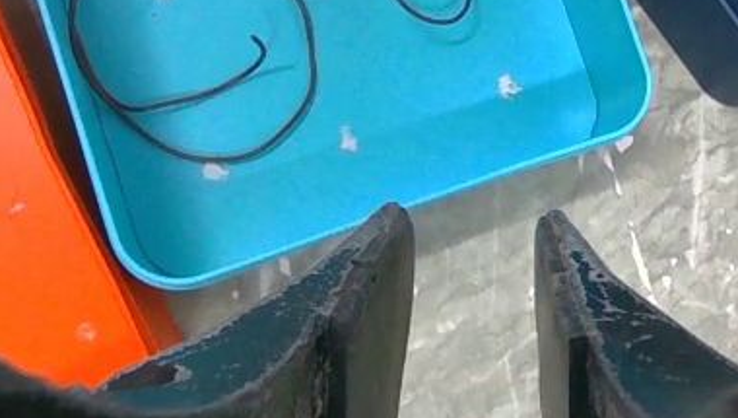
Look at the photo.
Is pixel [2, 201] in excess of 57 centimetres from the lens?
no

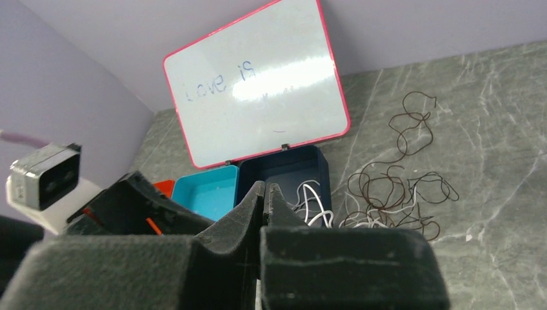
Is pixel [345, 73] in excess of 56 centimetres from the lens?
yes

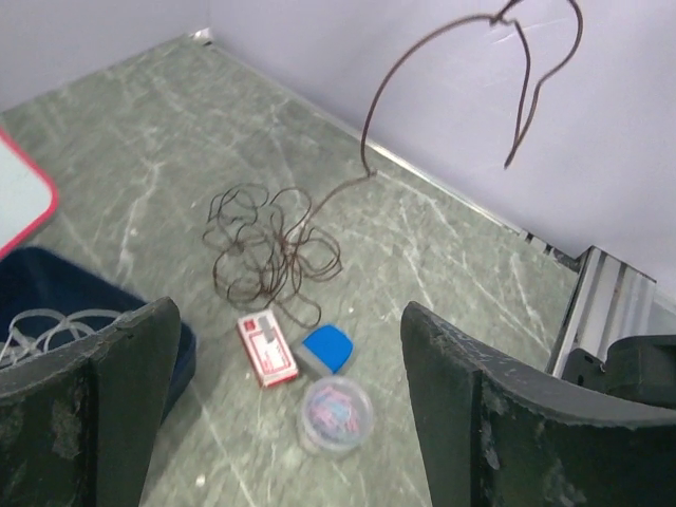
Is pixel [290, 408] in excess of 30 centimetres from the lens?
yes

